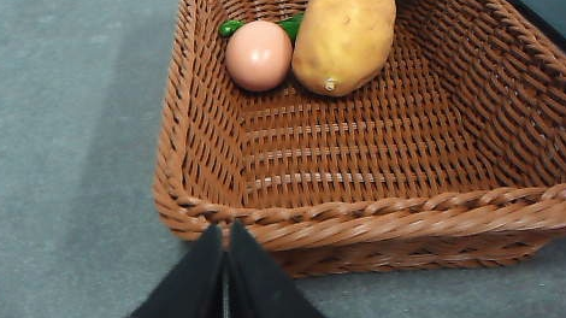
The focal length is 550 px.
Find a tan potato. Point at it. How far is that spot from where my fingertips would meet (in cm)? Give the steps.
Where the fingertips would meet: pixel (230, 239), depth ≈ 12.3 cm
Tan potato: pixel (346, 29), depth ≈ 31.0 cm
Ahead = object depth - fingertip depth = 31.0 - 12.3 = 18.7 cm
Right of the fingertips ≈ 6.7 cm
Down from the fingertips ≈ -7.4 cm
Total distance = sqrt(ahead^2 + right^2 + down^2) = sqrt(18.7^2 + 6.7^2 + (-7.4)^2) = 21.2 cm
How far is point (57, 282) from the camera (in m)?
0.262
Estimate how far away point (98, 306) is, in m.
0.249
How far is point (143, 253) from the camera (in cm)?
27.2
